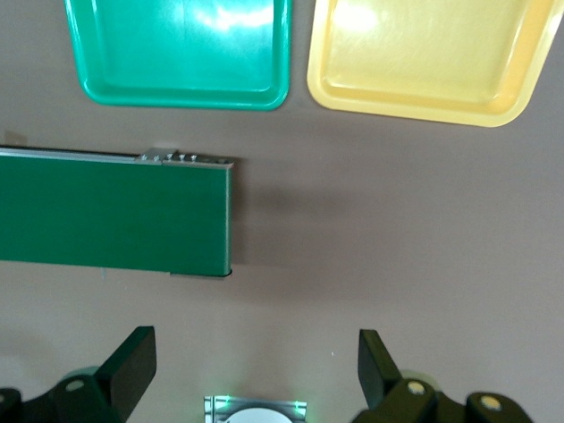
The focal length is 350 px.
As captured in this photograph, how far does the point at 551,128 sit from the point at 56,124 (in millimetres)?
649

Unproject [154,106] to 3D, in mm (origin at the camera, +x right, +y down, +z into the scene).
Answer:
(-159, -130, 429)

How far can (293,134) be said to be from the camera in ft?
1.489

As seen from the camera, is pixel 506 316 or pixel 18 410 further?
pixel 506 316

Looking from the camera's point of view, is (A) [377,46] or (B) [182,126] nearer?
(A) [377,46]

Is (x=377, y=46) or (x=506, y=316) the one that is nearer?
(x=377, y=46)

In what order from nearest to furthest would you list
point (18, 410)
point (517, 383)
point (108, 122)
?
point (18, 410) → point (108, 122) → point (517, 383)

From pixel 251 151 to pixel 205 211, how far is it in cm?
10.3

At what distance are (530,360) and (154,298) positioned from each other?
2.165 feet

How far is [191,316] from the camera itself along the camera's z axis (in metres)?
0.582

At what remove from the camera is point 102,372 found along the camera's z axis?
115mm

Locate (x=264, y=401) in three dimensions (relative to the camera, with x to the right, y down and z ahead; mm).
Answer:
(-35, 367, 664)

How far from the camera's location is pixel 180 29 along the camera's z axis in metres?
0.409

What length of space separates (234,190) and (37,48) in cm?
29.7

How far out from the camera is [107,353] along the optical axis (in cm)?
62.3

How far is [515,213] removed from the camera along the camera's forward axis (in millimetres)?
488

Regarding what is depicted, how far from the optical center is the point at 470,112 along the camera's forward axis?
41.5 cm

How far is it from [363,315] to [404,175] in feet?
0.799

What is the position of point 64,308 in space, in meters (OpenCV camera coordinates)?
(-0.370, 0.166, 0.584)

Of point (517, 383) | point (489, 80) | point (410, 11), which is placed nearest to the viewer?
point (410, 11)

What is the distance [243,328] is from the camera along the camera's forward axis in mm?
590

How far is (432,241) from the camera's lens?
510 millimetres

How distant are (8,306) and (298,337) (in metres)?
0.498
